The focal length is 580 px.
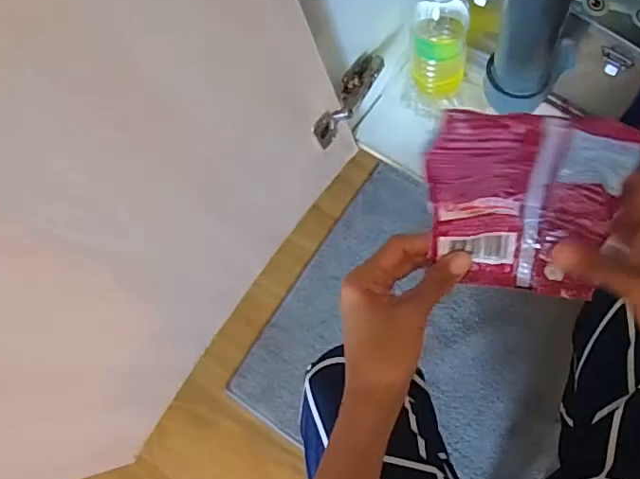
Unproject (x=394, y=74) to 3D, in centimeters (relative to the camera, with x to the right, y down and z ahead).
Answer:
(8.2, -19.9, 67.7)

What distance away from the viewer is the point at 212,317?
2.120 ft

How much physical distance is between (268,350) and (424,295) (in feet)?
1.559

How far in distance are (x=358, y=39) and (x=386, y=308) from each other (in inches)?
12.72

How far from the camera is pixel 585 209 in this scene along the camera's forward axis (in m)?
0.322

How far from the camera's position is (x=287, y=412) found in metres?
0.786

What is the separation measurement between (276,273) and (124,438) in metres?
0.313

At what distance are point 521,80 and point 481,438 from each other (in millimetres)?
464

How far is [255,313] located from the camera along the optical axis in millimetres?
806

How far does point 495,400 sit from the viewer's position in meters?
0.716

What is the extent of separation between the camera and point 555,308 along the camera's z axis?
2.363 feet

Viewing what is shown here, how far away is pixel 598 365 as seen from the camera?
51.0 cm

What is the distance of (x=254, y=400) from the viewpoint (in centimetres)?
79.5

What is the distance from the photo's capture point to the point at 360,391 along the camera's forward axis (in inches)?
13.64

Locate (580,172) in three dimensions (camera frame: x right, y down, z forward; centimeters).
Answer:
(13.6, -3.9, 28.8)

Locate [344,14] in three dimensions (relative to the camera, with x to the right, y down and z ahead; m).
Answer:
(0.015, -0.211, 0.516)
